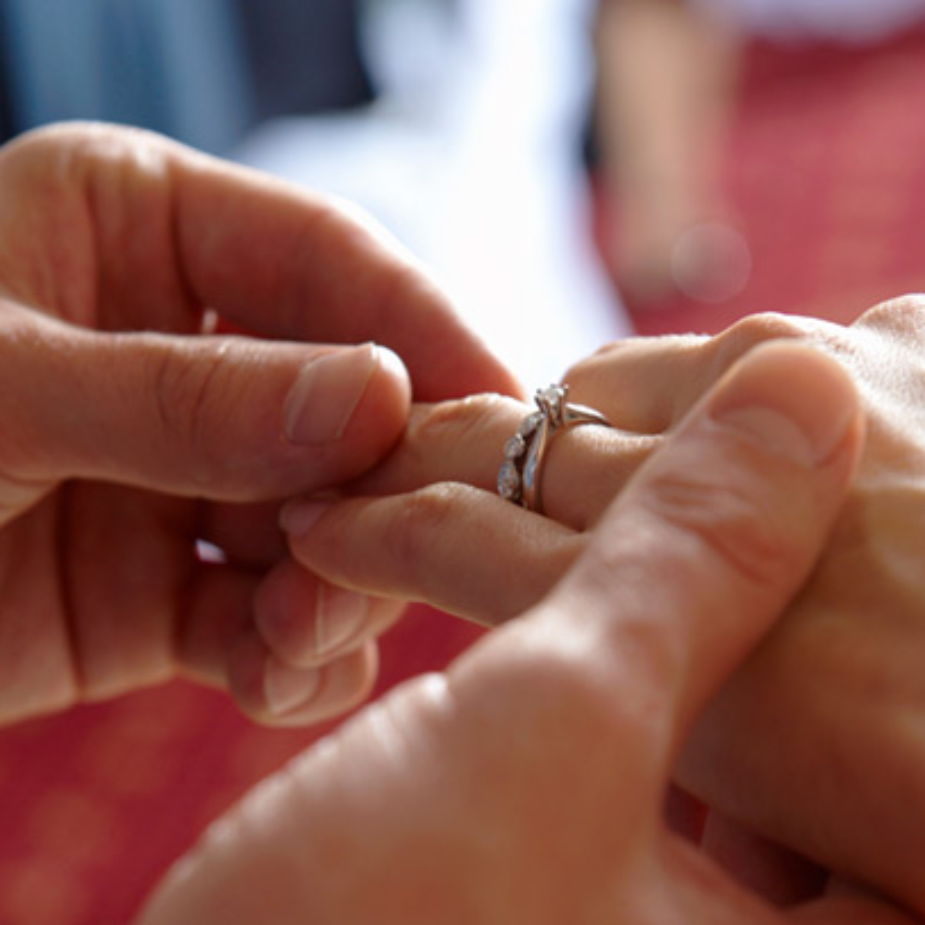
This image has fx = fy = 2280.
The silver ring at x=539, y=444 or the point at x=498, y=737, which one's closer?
The point at x=498, y=737.
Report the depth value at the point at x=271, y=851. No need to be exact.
About 0.24 meters.
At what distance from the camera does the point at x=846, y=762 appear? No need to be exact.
About 0.29 meters.
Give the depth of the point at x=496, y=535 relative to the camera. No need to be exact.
About 0.33 meters.
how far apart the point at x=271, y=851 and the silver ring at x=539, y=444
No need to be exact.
About 0.12 meters.
